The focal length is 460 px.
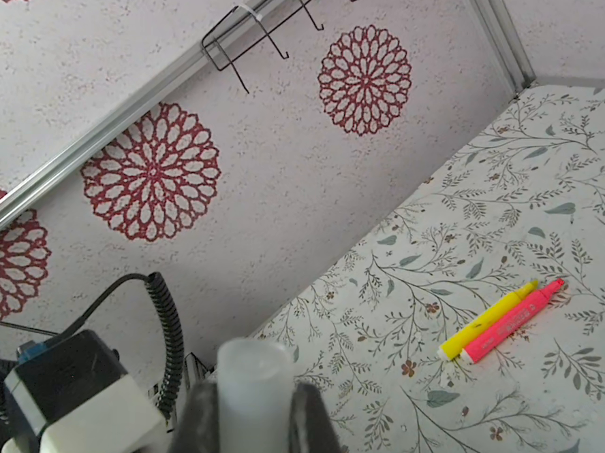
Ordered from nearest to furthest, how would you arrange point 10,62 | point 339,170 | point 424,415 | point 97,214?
point 424,415 → point 10,62 → point 97,214 → point 339,170

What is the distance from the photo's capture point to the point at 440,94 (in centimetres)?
80.5

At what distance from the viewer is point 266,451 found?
0.268 ft

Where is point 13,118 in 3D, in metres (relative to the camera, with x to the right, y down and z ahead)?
(-0.402, -0.140, 0.583)

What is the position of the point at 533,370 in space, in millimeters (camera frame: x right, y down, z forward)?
(205, 117, 462)

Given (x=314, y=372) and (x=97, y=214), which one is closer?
(x=314, y=372)

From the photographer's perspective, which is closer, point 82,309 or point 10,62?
point 10,62

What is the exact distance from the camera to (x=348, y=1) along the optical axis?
27.30 inches

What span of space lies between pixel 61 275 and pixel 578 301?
65.5 centimetres

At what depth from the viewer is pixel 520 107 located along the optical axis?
750mm

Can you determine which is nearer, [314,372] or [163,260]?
[314,372]

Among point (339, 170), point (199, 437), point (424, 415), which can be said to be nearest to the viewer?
point (199, 437)

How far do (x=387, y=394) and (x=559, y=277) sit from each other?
8.27 inches

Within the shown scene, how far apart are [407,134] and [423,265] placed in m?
0.266

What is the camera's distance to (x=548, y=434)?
421mm

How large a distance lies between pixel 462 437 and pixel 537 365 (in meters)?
0.091

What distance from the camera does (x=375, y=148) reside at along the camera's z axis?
0.794 meters

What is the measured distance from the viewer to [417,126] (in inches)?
31.85

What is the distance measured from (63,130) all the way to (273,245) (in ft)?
1.223

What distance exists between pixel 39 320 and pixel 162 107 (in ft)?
1.171

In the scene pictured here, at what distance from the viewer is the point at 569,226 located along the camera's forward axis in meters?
0.543

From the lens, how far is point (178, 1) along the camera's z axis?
60.9 centimetres

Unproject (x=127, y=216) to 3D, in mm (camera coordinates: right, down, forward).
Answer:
(-270, -16, 683)
